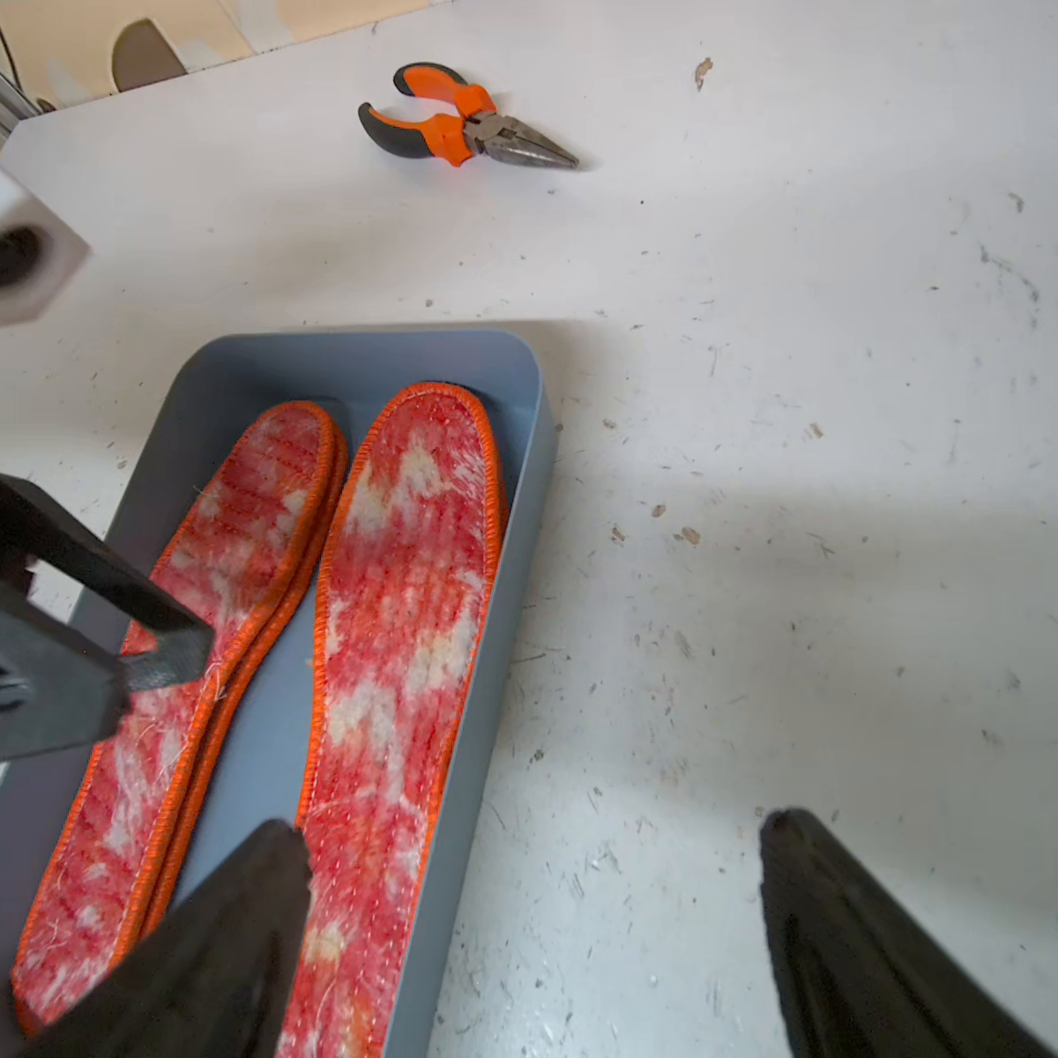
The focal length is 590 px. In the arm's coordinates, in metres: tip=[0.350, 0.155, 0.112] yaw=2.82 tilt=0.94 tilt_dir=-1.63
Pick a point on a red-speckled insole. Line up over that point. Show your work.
Red-speckled insole: pixel (418, 523)
Going straight down, the gripper lands at: (634, 836)
Gap right in the image: about -0.071 m
Gap up in the image: about 0.098 m
Image right, in the arm's axes = (cos(yaw), sin(yaw)) = (cos(2.82), sin(2.82)) = (-0.949, 0.316)
Image up, in the arm's axes = (-sin(yaw), cos(yaw)) = (-0.316, -0.949)
Move = gap right * image right + gap up * image up = -0.071 * (-0.949, 0.316) + 0.098 * (-0.316, -0.949) = (0.036, -0.115) m
Goal = tip + move = (0.350, 0.155) + (0.036, -0.115) = (0.386, 0.040) m
Distance to move = sqrt(0.036^2 + (-0.115)^2) = 0.121 m
Already lined up (within 0.02 m)? 0.121 >= 0.02, so no
